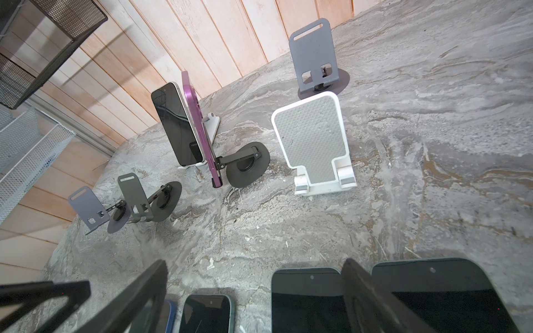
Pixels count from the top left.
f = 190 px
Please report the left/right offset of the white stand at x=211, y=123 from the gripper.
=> Estimate: 91 mm to the left.
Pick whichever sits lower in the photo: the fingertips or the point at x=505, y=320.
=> The point at x=505, y=320 is lower in the photo.
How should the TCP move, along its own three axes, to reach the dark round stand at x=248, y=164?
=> Shift 6 mm to the left, 53 mm down and 213 mm forward.
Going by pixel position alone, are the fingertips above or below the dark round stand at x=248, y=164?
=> In the image, the fingertips are below the dark round stand at x=248, y=164.
